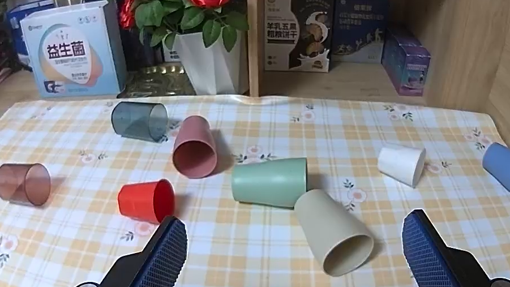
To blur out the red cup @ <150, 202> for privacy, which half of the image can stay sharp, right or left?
Right

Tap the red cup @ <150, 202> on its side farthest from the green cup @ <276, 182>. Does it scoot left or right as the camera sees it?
Right

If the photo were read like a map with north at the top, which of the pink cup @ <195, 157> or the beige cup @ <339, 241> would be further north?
The pink cup

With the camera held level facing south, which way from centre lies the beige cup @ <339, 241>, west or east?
West

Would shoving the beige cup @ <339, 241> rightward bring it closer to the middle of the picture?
No

